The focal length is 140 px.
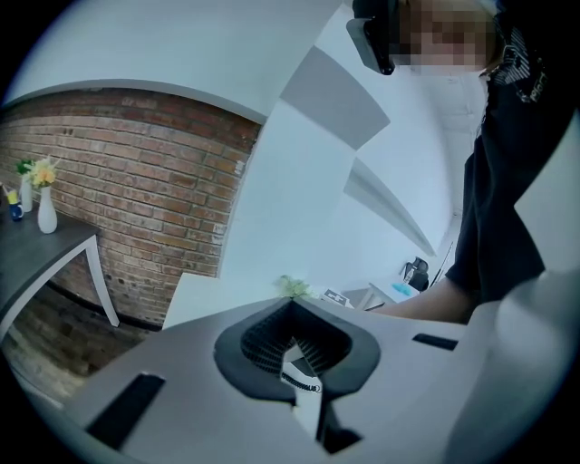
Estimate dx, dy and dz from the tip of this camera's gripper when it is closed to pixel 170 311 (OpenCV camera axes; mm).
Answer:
(-345, 172, 175)

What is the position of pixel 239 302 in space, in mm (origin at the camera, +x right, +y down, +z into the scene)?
(-177, 250, 442)

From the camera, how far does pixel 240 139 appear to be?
510 mm

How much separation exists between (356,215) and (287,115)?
0.79 metres

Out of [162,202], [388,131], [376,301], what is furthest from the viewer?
[376,301]

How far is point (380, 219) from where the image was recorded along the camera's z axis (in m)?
1.08

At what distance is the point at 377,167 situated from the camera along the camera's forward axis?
0.66 meters

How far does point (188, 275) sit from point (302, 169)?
0.59 meters

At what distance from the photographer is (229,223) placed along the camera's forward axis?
49.1 cm

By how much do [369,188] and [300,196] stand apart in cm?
68.6

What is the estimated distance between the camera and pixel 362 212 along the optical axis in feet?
3.12

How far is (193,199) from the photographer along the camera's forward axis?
0.53m

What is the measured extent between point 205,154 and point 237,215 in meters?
0.33

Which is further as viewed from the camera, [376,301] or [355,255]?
[376,301]

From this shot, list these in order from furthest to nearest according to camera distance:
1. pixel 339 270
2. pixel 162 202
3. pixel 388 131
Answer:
1. pixel 339 270
2. pixel 388 131
3. pixel 162 202

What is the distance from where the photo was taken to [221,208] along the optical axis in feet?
1.94

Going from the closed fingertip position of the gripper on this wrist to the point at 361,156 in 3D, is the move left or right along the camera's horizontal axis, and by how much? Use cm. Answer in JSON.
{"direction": "right", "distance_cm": 35.1}

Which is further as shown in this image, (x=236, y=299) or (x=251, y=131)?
(x=251, y=131)

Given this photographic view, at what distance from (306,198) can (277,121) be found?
0.30 metres

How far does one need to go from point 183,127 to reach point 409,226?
7.264ft

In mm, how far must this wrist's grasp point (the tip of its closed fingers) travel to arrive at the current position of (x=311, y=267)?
859

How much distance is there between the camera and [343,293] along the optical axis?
127.3 centimetres

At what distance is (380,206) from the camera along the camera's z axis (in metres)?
1.02

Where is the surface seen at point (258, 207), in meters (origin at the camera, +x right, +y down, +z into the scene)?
(-0.108, -0.089, 0.471)

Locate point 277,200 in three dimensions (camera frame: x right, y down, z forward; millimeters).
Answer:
(-43, -115, 489)

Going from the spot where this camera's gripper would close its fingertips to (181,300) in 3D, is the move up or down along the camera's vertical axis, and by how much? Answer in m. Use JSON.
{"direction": "down", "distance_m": 0.159}

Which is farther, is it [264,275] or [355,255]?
[355,255]
